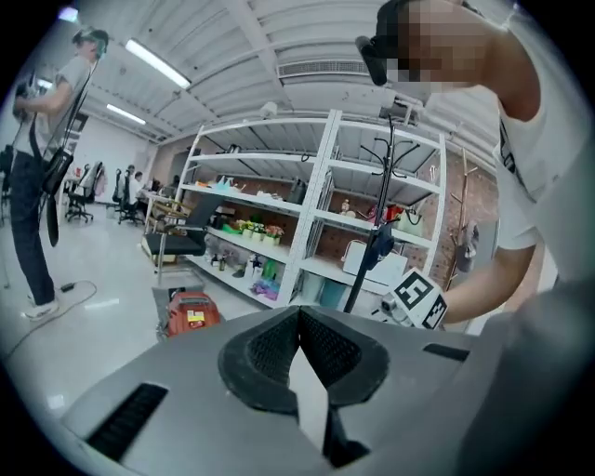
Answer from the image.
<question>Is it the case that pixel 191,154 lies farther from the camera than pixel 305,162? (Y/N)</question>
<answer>Y</answer>
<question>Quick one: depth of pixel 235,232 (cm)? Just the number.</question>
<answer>152</answer>
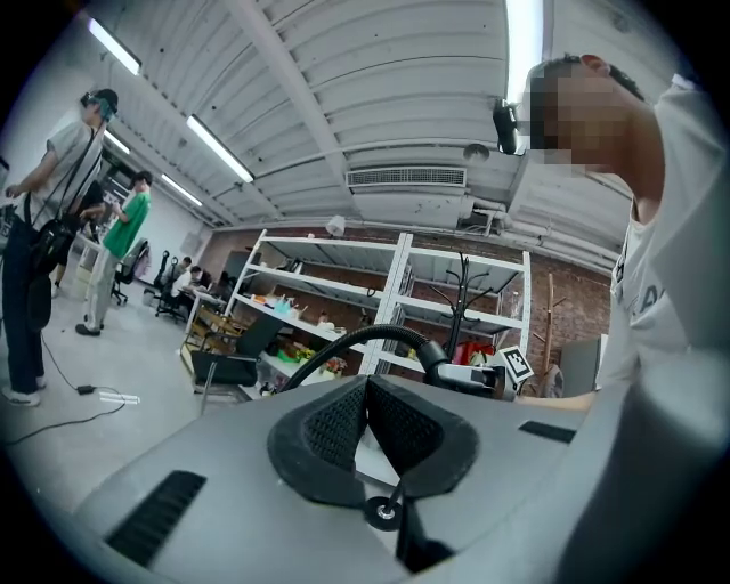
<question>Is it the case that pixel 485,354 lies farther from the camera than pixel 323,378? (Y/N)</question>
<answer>N</answer>
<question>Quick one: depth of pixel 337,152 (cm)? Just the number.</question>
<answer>163</answer>
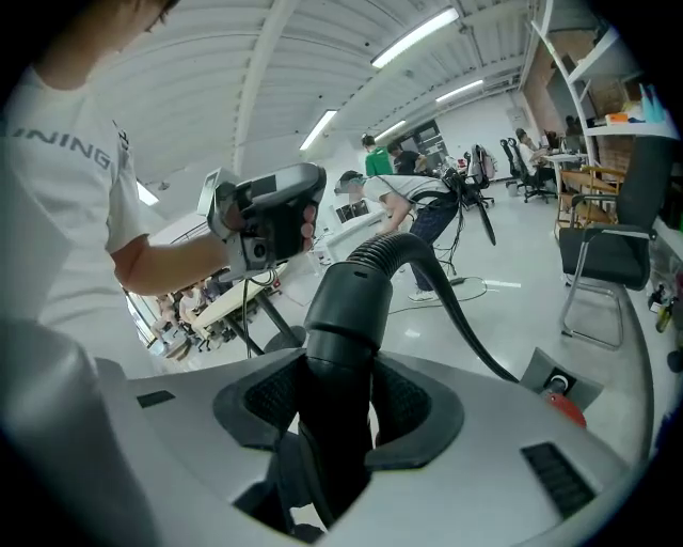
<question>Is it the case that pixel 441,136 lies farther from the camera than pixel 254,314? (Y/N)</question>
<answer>Y</answer>
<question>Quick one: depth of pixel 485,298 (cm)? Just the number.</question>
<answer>97</answer>
